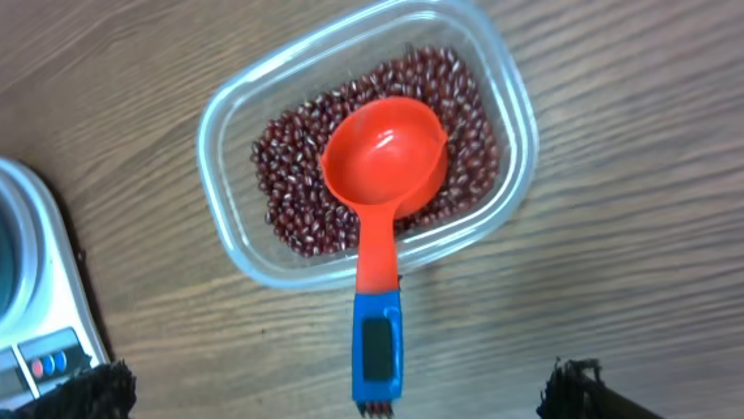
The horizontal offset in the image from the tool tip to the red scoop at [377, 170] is 0.7 in to the right.
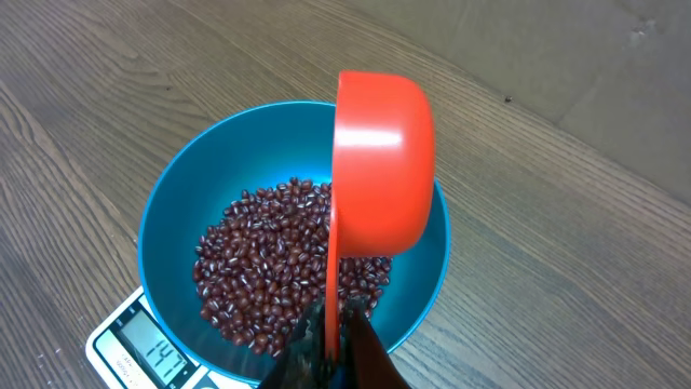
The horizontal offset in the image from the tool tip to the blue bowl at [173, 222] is 4.0 in to the left.
